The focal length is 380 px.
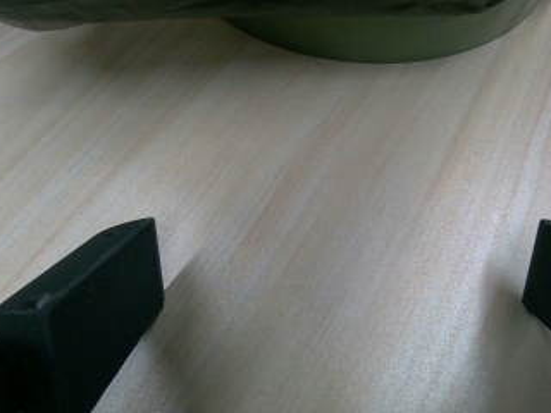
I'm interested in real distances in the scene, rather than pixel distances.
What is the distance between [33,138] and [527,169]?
157 millimetres

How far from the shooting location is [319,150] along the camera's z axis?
11.7 cm

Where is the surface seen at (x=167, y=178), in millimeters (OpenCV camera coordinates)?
(-32, -9, 117)

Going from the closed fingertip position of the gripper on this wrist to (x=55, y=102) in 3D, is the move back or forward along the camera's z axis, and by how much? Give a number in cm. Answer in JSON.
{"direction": "forward", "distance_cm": 2.3}

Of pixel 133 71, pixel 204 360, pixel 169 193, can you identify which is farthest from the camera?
pixel 133 71

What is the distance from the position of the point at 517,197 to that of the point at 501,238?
1.5cm

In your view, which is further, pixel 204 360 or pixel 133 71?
pixel 133 71

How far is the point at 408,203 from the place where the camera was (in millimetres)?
107

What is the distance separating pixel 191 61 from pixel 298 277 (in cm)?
9.0

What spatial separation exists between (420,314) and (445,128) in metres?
0.06

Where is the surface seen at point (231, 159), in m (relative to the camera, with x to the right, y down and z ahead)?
(-0.013, -0.015, 0.118)

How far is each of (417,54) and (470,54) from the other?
0.02m

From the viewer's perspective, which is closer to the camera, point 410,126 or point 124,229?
point 124,229

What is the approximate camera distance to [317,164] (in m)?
0.12

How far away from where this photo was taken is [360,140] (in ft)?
0.39

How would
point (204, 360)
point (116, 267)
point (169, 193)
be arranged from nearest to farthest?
point (116, 267) → point (204, 360) → point (169, 193)

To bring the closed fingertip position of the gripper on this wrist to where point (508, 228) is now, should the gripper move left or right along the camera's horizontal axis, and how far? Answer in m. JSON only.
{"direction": "right", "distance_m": 0.046}

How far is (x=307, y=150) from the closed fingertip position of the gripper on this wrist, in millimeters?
28

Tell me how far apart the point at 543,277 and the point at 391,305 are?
0.04 m

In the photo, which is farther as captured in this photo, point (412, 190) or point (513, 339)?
point (412, 190)

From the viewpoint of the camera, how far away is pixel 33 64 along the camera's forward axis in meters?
0.14

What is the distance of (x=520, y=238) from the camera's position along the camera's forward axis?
0.323 ft

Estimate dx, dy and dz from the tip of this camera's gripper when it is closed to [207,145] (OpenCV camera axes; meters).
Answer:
(-0.041, -0.027, 0.009)

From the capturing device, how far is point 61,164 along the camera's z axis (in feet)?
0.40

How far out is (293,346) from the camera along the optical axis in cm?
9.2

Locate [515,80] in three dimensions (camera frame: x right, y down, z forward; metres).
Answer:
(0.085, -0.045, 0.124)

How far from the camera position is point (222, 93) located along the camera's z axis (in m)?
0.13
